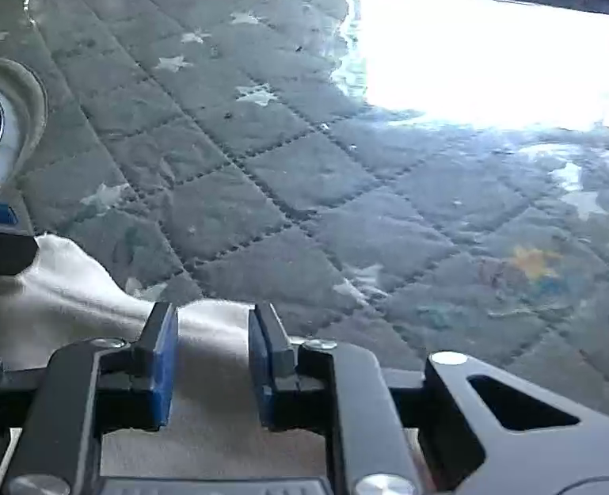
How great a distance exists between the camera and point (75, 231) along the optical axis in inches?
10.03

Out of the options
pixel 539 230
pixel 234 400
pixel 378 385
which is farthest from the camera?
pixel 539 230

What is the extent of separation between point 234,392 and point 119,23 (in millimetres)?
374

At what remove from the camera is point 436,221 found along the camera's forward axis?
0.880ft

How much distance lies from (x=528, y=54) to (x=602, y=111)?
8.3 cm

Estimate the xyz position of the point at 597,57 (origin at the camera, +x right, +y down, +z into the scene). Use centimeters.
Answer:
(23.8, -14.0, 40.6)

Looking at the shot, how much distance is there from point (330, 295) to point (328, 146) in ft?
0.342

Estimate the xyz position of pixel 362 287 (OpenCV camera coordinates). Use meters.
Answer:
(0.024, 0.017, 0.238)

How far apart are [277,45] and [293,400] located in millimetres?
340

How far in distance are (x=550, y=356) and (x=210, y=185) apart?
0.176 meters

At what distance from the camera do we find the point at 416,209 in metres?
0.274

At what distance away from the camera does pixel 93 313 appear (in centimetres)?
16.8

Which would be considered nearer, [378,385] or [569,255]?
[378,385]

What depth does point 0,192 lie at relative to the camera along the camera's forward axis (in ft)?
0.900

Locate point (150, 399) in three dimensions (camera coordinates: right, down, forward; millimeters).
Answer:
(-25, 26, 94)

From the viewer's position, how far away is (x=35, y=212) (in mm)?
264

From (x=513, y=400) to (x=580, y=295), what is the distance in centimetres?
17.2

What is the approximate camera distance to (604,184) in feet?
0.954

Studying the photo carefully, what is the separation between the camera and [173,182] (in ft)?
0.932

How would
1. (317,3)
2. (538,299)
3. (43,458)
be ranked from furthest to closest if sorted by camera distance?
(317,3) → (538,299) → (43,458)

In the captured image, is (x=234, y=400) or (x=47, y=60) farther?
(x=47, y=60)

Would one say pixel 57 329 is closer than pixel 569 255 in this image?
Yes

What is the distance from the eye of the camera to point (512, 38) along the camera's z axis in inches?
16.61
